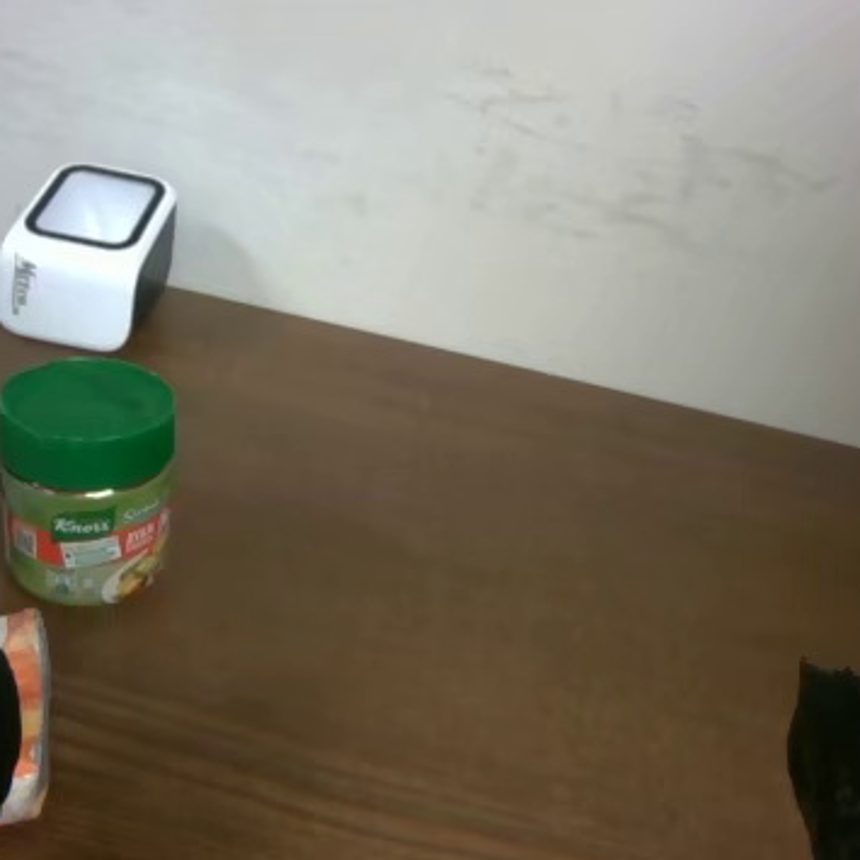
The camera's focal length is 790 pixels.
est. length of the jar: 0.10 metres
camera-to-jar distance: 0.30 metres
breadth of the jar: 0.06 metres
